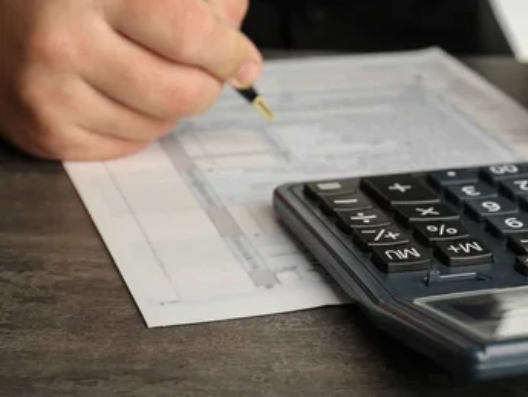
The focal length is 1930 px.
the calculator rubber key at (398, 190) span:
2.4 cm.
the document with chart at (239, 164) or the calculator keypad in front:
The calculator keypad.
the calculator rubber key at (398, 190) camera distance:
60.1 cm.
